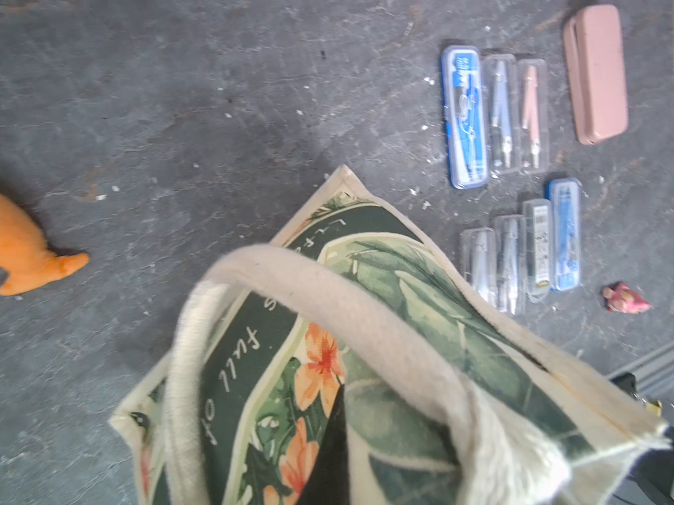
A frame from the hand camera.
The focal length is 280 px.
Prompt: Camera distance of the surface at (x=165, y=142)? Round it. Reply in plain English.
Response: The depth of the surface at (x=165, y=142) is 28 cm.

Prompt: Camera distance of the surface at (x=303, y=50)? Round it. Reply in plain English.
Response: The depth of the surface at (x=303, y=50) is 30 cm.

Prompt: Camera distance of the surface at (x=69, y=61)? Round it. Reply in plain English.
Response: The depth of the surface at (x=69, y=61) is 26 cm.

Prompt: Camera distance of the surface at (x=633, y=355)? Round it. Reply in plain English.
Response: The depth of the surface at (x=633, y=355) is 48 cm.

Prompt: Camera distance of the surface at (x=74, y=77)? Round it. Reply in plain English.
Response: The depth of the surface at (x=74, y=77) is 26 cm.

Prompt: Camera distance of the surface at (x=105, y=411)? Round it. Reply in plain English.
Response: The depth of the surface at (x=105, y=411) is 31 cm.

